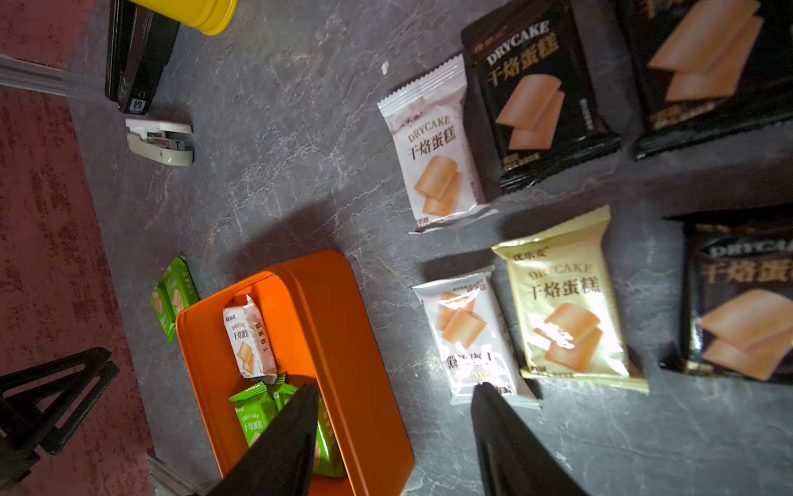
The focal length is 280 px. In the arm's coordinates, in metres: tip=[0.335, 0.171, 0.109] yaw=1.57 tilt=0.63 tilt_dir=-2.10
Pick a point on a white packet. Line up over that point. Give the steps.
White packet: pixel (458, 300)
Where the gripper would land: (469, 314)
Gap right in the picture ≈ -0.007 m
Gap up in the picture ≈ 0.007 m
Picture right, in the arm's axes = (cos(yaw), sin(yaw)) = (cos(1.57), sin(1.57)) = (0.001, 1.000)
Picture up, in the arm's axes = (-sin(yaw), cos(yaw)) = (-1.000, 0.001)
Move = gap right × picture right + gap up × picture up = -0.007 × (0.001, 1.000) + 0.007 × (-1.000, 0.001) = (-0.007, -0.007) m
New position = tip + move = (0.335, 0.171) + (-0.007, -0.007) = (0.328, 0.164) m
Distance to move = √((-0.007)² + (-0.007)²) = 0.010 m
Lined up before the move (within 0.02 m)? 0.010 < 0.02, so yes
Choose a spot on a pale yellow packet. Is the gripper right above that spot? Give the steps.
Pale yellow packet: pixel (560, 280)
Where the gripper would land: (469, 314)
Gap right in the picture ≈ 0.045 m
Gap up in the picture ≈ 0.026 m
Picture right, in the arm's axes = (cos(yaw), sin(yaw)) = (cos(1.57), sin(1.57)) = (0.001, 1.000)
Picture up, in the arm's axes = (-sin(yaw), cos(yaw)) = (-1.000, 0.001)
Move = gap right × picture right + gap up × picture up = 0.045 × (0.001, 1.000) + 0.026 × (-1.000, 0.001) = (-0.026, 0.045) m
New position = tip + move = (0.335, 0.171) + (-0.026, 0.045) = (0.309, 0.216) m
Distance to move = √((-0.026)² + 0.045²) = 0.052 m
Lined up (within 0.02 m)? 0.052 ≥ 0.02, so no
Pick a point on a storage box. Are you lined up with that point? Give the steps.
Storage box: pixel (307, 296)
Where the gripper would land: (469, 314)
Gap right in the picture ≈ -0.096 m
Gap up in the picture ≈ 0.003 m
Picture right, in the arm's axes = (cos(yaw), sin(yaw)) = (cos(1.57), sin(1.57)) = (0.001, 1.000)
Picture up, in the arm's axes = (-sin(yaw), cos(yaw)) = (-1.000, 0.001)
Move = gap right × picture right + gap up × picture up = -0.096 × (0.001, 1.000) + 0.003 × (-1.000, 0.001) = (-0.003, -0.096) m
New position = tip + move = (0.335, 0.171) + (-0.003, -0.096) = (0.332, 0.075) m
Distance to move = √((-0.003)² + (-0.096)²) = 0.096 m
Lined up (within 0.02 m)? 0.096 ≥ 0.02, so no
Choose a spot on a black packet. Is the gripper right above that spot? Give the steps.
Black packet: pixel (524, 40)
Where the gripper would land: (469, 314)
Gap right in the picture ≈ 0.022 m
Gap up in the picture ≈ 0.132 m
Picture right, in the arm's axes = (cos(yaw), sin(yaw)) = (cos(1.57), sin(1.57)) = (0.001, 1.000)
Picture up, in the arm's axes = (-sin(yaw), cos(yaw)) = (-1.000, 0.001)
Move = gap right × picture right + gap up × picture up = 0.022 × (0.001, 1.000) + 0.132 × (-1.000, 0.001) = (-0.132, 0.022) m
New position = tip + move = (0.335, 0.171) + (-0.132, 0.022) = (0.203, 0.193) m
Distance to move = √((-0.132)² + 0.022²) = 0.134 m
Lined up (within 0.02 m)? 0.134 ≥ 0.02, so no
